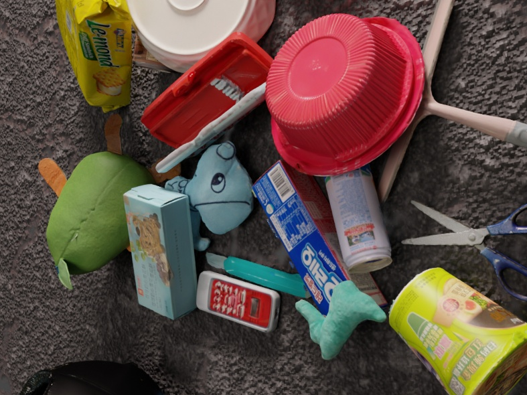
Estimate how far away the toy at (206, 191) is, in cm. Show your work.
Edge pixels: (201, 154), (237, 227)
Real span ≈ 10.7 cm
Span in the image = √((237 − 201)² + (227 − 154)²) = 81 px
Focal length ≈ 610 px
Depth = focal length × real span / span in the image = 610 × 10.7 / 81 = 80.6 cm
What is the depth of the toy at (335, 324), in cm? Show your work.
Edge pixels: (310, 338), (374, 300)
Real span ≈ 7.9 cm
Span in the image = √((374 − 310)² + (338 − 300)²) = 74 px
Depth = focal length × real span / span in the image = 610 × 7.9 / 74 = 65.1 cm
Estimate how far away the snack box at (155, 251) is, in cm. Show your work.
Edge pixels: (154, 184), (172, 319)
Real span ≈ 18.3 cm
Span in the image = √((172 − 154)² + (319 − 184)²) = 136 px
Depth = focal length × real span / span in the image = 610 × 18.3 / 136 = 82.1 cm
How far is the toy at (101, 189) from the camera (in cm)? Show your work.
Edge pixels: (50, 254), (179, 166)
Real span ≈ 22.5 cm
Span in the image = √((179 − 50)² + (254 − 166)²) = 156 px
Depth = focal length × real span / span in the image = 610 × 22.5 / 156 = 88.0 cm
